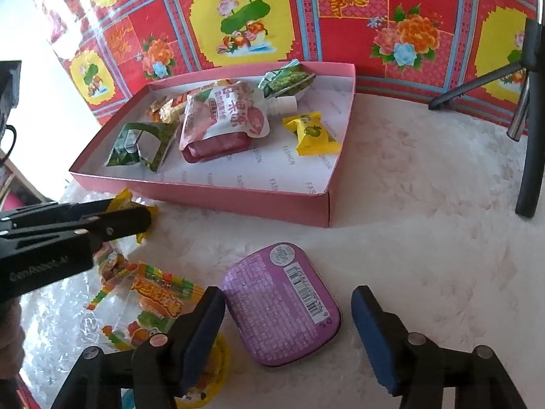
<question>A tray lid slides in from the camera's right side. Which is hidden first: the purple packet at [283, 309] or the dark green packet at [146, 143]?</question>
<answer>The purple packet</answer>
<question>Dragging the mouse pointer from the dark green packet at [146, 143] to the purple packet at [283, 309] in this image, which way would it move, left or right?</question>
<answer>Right</answer>
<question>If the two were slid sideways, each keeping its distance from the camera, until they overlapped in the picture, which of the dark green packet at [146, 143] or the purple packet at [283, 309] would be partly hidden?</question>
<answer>The dark green packet</answer>
